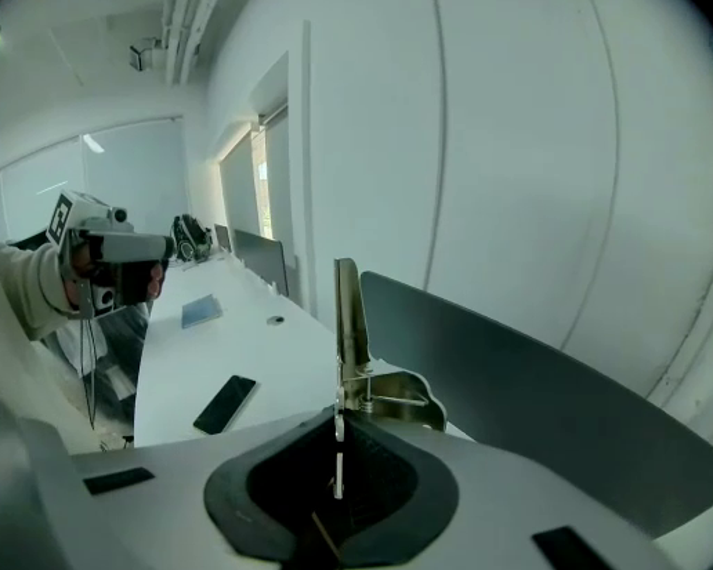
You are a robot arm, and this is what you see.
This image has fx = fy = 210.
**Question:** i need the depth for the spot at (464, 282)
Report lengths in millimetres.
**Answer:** Approximately 413 millimetres.

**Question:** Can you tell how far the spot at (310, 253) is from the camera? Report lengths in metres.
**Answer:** Approximately 0.79 metres.

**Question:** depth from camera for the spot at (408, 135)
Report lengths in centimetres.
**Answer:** Approximately 41 centimetres.

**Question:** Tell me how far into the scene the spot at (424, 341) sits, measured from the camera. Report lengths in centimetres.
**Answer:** Approximately 37 centimetres.

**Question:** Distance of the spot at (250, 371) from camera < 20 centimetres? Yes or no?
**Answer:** No.

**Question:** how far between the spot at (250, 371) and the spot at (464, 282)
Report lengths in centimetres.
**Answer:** Approximately 55 centimetres.

